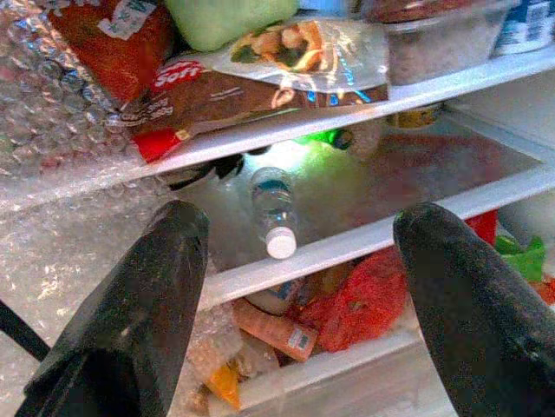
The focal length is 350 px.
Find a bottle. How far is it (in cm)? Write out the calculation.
Pixel: (270, 182)
Edges: (254, 215), (294, 210)
Size in pixels = sqrt((294 - 254)**2 + (215 - 210)**2) = 40 px
Actual size ~ 4.8 cm
Distance from the camera = focal length * actual size / size in pixels = 350 * 4.8 / 40 = 42.0 cm
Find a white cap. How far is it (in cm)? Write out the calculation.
Pixel: (280, 239)
Edges: (280, 227), (280, 258)
Size in pixels = 258 - 227 = 31 px
Actual size ~ 3.3 cm
Distance from the camera = focal length * actual size / size in pixels = 350 * 3.3 / 31 = 37.3 cm
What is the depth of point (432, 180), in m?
0.49
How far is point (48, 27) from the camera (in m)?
0.19
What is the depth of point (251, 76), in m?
0.24
